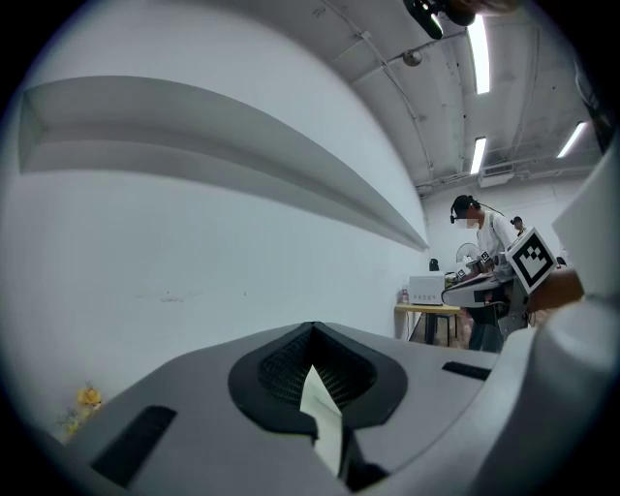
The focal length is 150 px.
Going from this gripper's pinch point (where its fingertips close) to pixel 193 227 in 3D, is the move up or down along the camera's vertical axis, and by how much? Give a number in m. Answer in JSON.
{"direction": "up", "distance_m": 0.107}

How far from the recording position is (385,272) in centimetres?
106.0

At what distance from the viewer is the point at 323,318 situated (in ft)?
1.790

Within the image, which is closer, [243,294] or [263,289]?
[243,294]

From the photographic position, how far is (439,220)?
3.548 m

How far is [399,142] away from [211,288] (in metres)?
3.235

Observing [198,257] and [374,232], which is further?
[374,232]

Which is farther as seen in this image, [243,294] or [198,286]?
[243,294]

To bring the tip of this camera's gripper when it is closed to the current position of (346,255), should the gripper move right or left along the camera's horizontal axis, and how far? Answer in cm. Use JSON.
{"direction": "right", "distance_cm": 16.7}

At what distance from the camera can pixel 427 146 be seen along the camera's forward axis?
83.29 inches

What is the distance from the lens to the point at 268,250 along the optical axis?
1.425ft

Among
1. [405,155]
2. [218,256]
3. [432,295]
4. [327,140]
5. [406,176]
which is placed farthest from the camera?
[405,155]

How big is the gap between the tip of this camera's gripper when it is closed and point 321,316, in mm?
480

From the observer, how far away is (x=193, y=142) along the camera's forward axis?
293mm

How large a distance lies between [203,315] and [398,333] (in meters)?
1.619

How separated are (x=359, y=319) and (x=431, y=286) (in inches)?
30.64

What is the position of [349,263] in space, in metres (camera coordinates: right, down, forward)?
(0.192, 0.069, 0.720)

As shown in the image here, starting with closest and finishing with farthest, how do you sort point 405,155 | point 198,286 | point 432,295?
1. point 198,286
2. point 432,295
3. point 405,155

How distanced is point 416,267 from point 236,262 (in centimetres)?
266.2

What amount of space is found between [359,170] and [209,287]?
2.272 feet

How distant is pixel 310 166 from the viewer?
0.508 m

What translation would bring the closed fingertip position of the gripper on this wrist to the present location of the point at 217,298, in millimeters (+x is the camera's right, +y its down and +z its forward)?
(-237, 69, 205)

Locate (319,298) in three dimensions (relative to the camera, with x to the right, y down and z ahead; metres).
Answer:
(0.032, 0.191, 0.546)

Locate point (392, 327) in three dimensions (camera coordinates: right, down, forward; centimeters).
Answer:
(72.2, 69.5, 110.4)

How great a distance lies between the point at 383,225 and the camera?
45.91 inches

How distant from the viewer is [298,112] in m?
0.356

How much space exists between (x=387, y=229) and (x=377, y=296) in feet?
2.112
